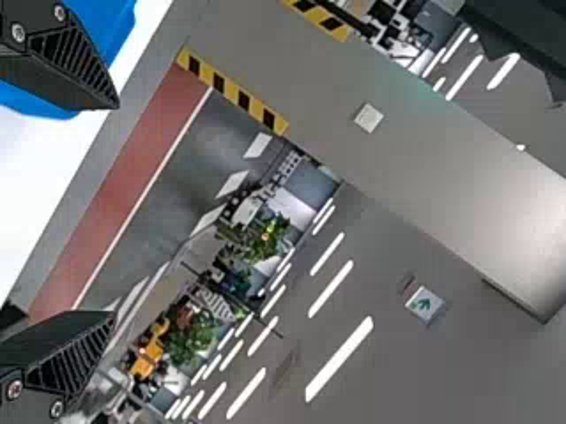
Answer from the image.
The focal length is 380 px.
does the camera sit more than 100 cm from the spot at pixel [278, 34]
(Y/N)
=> Y
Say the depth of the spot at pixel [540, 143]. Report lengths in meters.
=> 3.732 m
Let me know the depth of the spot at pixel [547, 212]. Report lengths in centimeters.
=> 221.9 cm
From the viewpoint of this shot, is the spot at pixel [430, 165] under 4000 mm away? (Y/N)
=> Y
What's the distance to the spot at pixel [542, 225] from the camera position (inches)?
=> 87.8 in
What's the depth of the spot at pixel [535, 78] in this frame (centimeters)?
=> 489.2 cm
